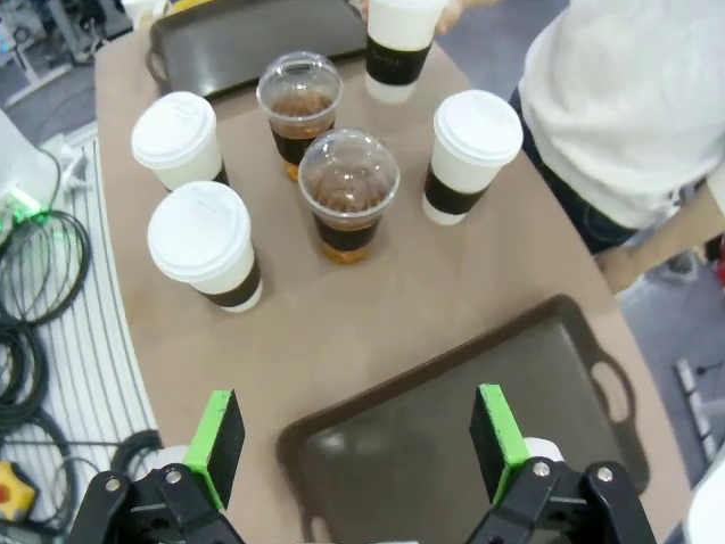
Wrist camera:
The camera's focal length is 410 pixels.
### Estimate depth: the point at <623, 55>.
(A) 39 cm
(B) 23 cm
(A)

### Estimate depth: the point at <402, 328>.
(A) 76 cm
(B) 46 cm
(B)

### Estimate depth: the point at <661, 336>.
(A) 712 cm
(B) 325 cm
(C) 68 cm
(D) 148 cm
(D)

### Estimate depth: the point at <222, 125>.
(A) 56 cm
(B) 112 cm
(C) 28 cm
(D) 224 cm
(A)

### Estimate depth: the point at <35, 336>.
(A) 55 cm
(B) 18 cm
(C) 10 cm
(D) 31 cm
(A)

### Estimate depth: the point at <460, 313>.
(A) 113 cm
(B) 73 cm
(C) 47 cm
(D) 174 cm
(C)

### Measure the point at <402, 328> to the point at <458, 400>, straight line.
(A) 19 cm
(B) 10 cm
(B)

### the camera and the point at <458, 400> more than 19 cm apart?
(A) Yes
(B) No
(A)

